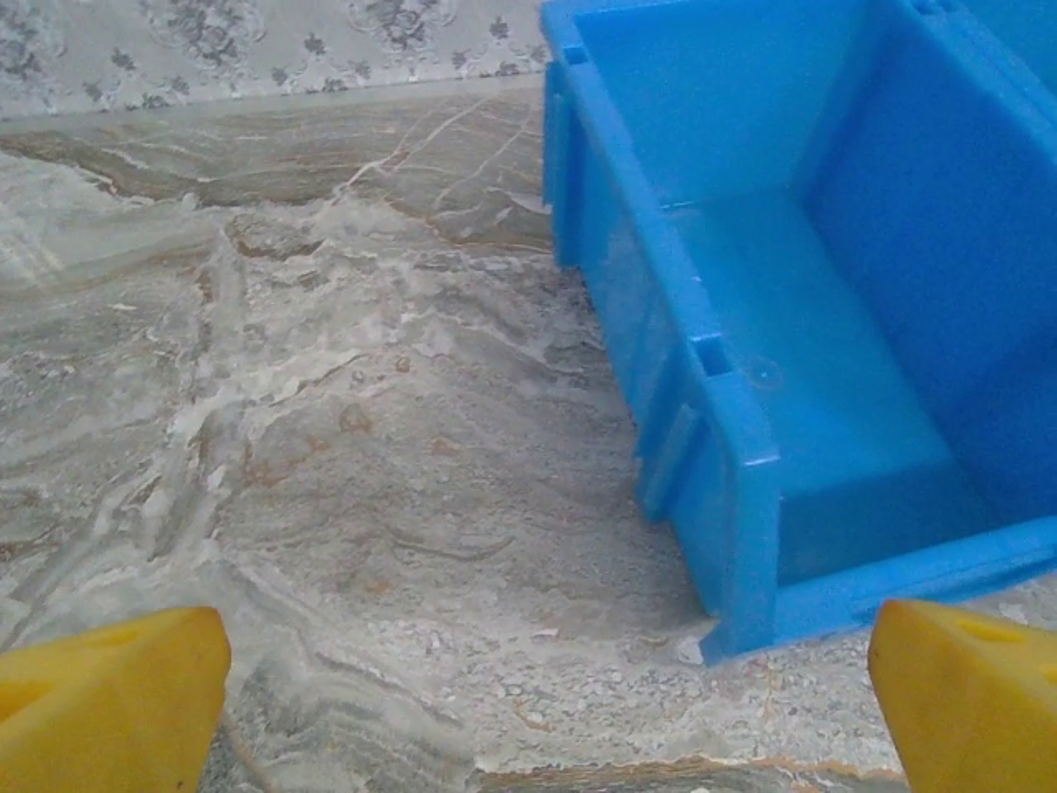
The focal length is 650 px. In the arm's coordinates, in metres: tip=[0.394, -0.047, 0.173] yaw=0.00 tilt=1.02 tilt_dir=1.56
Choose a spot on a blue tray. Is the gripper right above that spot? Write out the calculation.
Blue tray: pixel (661, 331)
Where the gripper would land: (540, 739)
Error right in the picture ≈ 0.036 m
Error up in the picture ≈ 0.101 m
Picture right, in the arm's axes = (cos(yaw), sin(yaw)) = (cos(0.00), sin(0.00)) = (1.000, 0.000)
Picture up, in the arm's axes = (-sin(yaw), cos(yaw)) = (0.000, 1.000)
Move = error right * picture right + error up * picture up = 0.036 * (1.000, 0.000) + 0.101 * (0.000, 1.000) = (0.036, 0.101) m
Goal = tip + move = (0.394, -0.047) + (0.036, 0.101) = (0.430, 0.054) m
Distance to move = sqrt(0.036^2 + 0.101^2) = 0.107 m
Lined up (within 0.02 m)? 0.107 >= 0.02, so no
